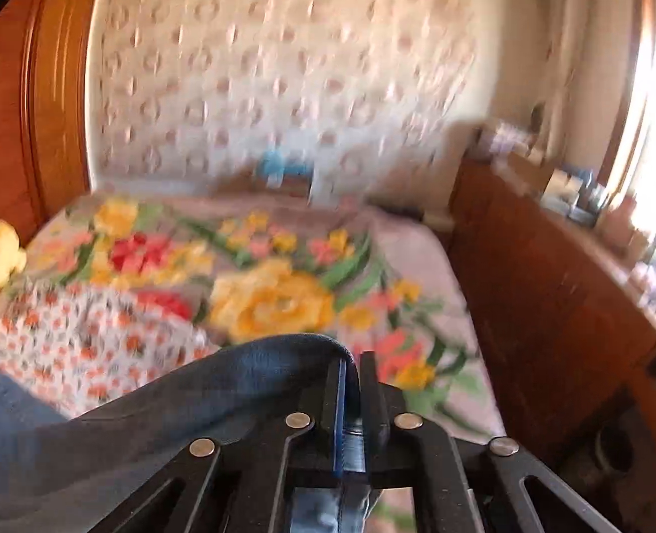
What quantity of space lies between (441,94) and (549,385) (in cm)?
163.3

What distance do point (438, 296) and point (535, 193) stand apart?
770mm

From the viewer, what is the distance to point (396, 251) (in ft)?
3.719

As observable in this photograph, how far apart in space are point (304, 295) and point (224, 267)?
25.6 centimetres

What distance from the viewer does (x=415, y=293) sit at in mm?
917

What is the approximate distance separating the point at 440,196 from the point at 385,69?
87.7 cm

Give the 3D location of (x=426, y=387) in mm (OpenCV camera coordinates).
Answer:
(201, 250, 610)

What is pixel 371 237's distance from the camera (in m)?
1.191

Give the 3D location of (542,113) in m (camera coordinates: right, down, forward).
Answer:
(1.139, -0.865, 1.314)

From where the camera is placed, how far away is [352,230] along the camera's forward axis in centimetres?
121.1

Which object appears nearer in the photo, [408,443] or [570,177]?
[408,443]

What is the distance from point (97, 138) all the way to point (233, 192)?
3.819 ft

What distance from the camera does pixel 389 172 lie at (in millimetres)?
1896

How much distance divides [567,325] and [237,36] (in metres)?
2.162

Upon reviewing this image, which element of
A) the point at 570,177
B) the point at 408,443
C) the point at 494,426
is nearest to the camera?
the point at 408,443

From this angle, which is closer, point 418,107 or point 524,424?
point 524,424

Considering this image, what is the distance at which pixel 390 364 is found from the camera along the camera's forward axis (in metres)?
0.663

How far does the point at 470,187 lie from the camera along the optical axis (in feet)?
5.408

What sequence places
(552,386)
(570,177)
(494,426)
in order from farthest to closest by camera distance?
(570,177) > (552,386) > (494,426)

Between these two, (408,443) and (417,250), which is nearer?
(408,443)

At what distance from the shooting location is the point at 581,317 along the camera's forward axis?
82.3cm

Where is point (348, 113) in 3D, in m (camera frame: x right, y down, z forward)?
(0.106, -0.905, 1.746)

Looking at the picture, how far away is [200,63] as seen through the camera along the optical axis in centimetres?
155.0
